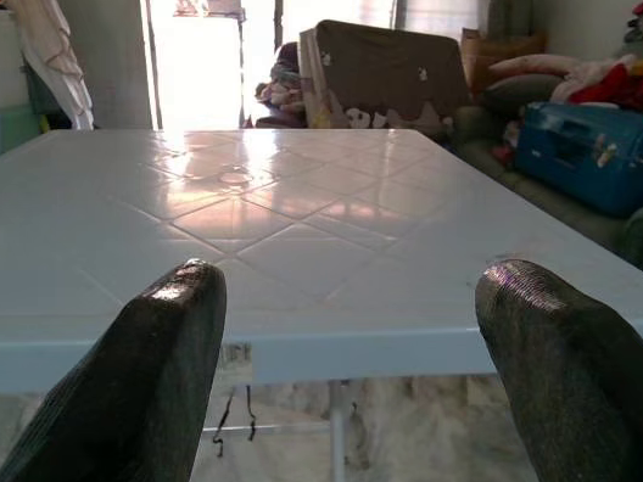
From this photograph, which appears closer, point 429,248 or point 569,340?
point 569,340

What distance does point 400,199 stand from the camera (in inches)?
23.88

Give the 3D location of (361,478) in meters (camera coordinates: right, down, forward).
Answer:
(0.086, 0.525, 1.087)

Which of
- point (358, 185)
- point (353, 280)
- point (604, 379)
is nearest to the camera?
point (604, 379)

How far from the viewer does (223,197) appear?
0.595m

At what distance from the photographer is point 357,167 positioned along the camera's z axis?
0.745 metres

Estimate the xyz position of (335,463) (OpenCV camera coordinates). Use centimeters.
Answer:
(2.3, 37.5, 83.1)

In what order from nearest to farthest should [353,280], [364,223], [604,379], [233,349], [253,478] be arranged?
[604,379] < [233,349] < [353,280] < [364,223] < [253,478]

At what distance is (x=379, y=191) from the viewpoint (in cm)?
63.5

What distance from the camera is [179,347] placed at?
0.069 meters

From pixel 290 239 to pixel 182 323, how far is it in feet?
1.322

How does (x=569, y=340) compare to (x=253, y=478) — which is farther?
(x=253, y=478)

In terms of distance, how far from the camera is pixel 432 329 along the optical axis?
0.329 m

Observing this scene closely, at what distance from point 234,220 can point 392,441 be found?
88.4cm

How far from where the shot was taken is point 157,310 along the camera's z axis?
0.074 meters

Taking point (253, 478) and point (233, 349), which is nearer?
point (233, 349)

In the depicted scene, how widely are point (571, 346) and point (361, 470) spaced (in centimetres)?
115.3

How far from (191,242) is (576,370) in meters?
0.421

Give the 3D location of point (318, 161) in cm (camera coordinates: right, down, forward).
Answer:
(-0.6, -12.5, 77.8)

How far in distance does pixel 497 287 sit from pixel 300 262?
33.5 centimetres

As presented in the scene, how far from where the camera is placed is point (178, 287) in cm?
8.3

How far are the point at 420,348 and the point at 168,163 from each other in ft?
1.773

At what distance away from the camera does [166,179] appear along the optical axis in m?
0.659
